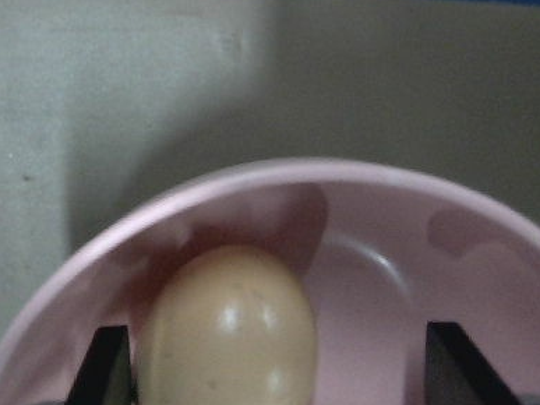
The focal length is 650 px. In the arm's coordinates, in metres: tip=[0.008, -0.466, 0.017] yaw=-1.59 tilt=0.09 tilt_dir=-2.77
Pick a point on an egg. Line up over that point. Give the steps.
Egg: pixel (228, 335)
Where the gripper would land: (274, 352)
Offset right in the picture: about -0.012 m
Offset up in the picture: about 0.015 m
Picture right, in the arm's axes = (cos(yaw), sin(yaw)) = (cos(-1.59), sin(-1.59)) = (-0.019, -1.000)
Picture up, in the arm's axes = (-sin(yaw), cos(yaw)) = (1.000, -0.019)
Move = offset right * picture right + offset up * picture up = -0.012 * (-0.019, -1.000) + 0.015 * (1.000, -0.019) = (0.015, 0.012) m
Target = tip + move = (0.008, -0.466) + (0.015, 0.012) = (0.023, -0.454) m
Distance to move = sqrt(0.015^2 + 0.012^2) = 0.019 m
Already lined up (within 0.02 m)? 0.019 < 0.02, so yes
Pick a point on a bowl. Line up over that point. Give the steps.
Bowl: pixel (395, 250)
Where the gripper would land: (274, 352)
Offset right in the picture: about 0.032 m
Offset up in the picture: about 0.025 m
Picture right, in the arm's axes = (cos(yaw), sin(yaw)) = (cos(-1.59), sin(-1.59)) = (-0.019, -1.000)
Picture up, in the arm's axes = (-sin(yaw), cos(yaw)) = (1.000, -0.019)
Move = offset right * picture right + offset up * picture up = 0.032 * (-0.019, -1.000) + 0.025 * (1.000, -0.019) = (0.024, -0.032) m
Target = tip + move = (0.008, -0.466) + (0.024, -0.032) = (0.032, -0.498) m
Distance to move = sqrt(0.024^2 + (-0.032)^2) = 0.040 m
Already lined up (within 0.02 m)? 0.040 >= 0.02, so no
